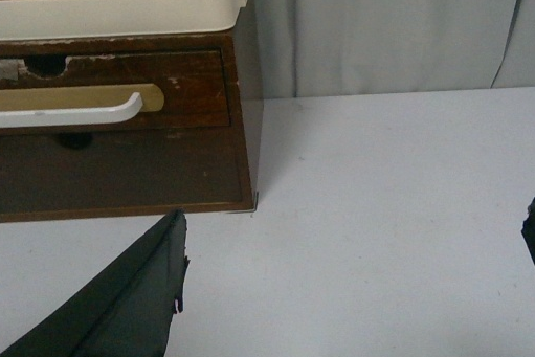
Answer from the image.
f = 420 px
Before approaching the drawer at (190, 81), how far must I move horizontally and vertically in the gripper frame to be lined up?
The sideways and vertical offset from the gripper's axis to the drawer at (190, 81) is 117 millimetres to the left and 96 millimetres down.
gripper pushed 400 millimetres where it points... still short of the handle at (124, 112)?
Nope.
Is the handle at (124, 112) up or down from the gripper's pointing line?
To aim directly at the handle at (124, 112), the end effector must shift, in its own frame, down.
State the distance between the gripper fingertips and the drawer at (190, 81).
The distance separating the drawer at (190, 81) from the fingertips is 318 millimetres.
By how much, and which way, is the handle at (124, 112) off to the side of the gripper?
Relative to the jaws, the side-to-side position of the handle at (124, 112) is 173 millimetres to the left.
